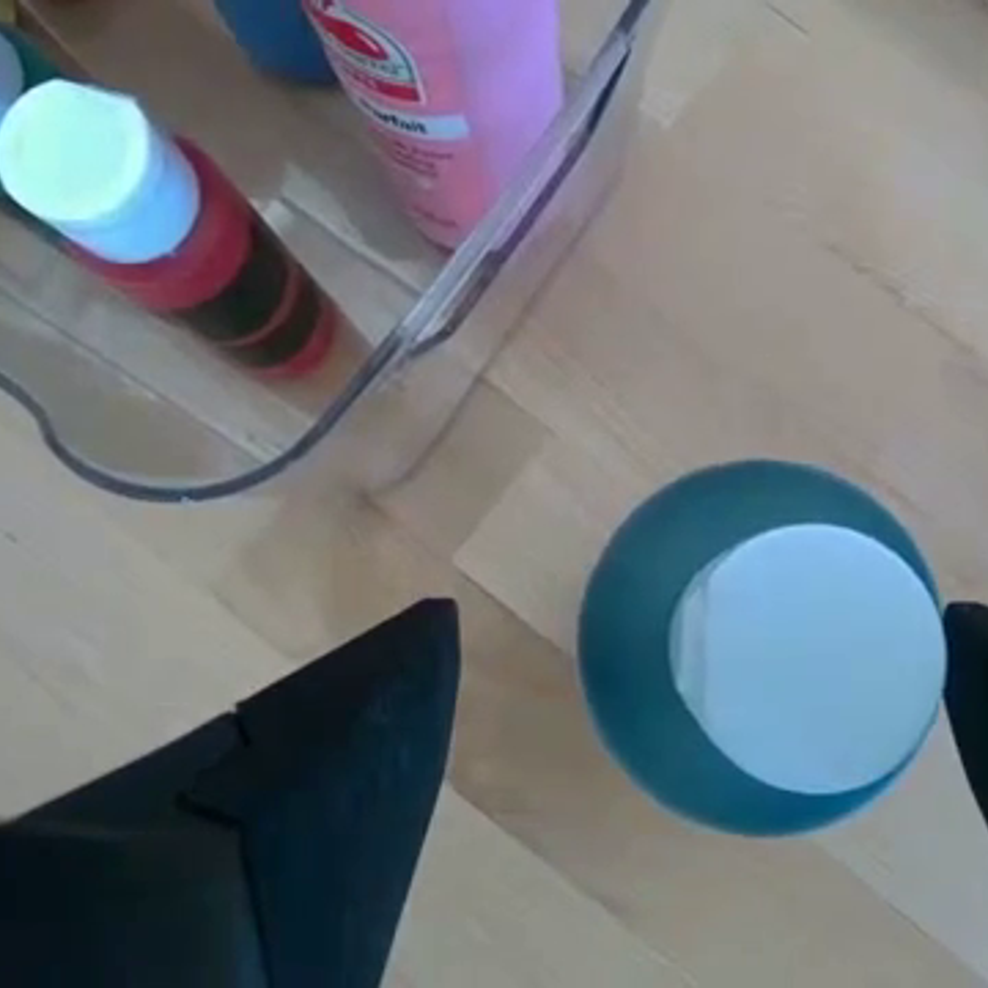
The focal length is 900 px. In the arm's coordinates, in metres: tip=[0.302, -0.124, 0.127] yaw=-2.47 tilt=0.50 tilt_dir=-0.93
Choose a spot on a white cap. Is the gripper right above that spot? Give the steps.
White cap: at (769, 651)
Spot straight below the gripper: (712, 640)
Error right in the picture ≈ 0.004 m
Error up in the picture ≈ -0.001 m
Picture right, in the arm's axes = (cos(yaw), sin(yaw)) = (cos(-2.47), sin(-2.47)) = (-0.783, -0.622)
Picture up, in the arm's axes = (-sin(yaw), cos(yaw)) = (0.622, -0.783)
Move = error right · picture right + error up · picture up = 0.004 · (-0.783, -0.622) + (-0.001) · (0.622, -0.783) = (-0.004, -0.002) m
New position = tip + move = (0.302, -0.124) + (-0.004, -0.002) = (0.298, -0.126) m
Length of the move = √((-0.004)² + (-0.002)²) = 0.004 m
Lined up (within 0.02 m)? 0.004 < 0.02, so yes
